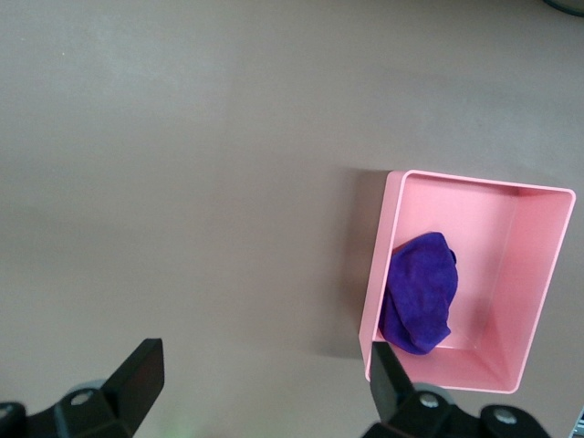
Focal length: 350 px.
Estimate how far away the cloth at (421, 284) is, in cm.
60.4
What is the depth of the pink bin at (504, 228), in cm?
55.6
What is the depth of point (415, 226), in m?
0.580
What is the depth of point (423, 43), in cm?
51.7
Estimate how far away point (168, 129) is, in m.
0.535
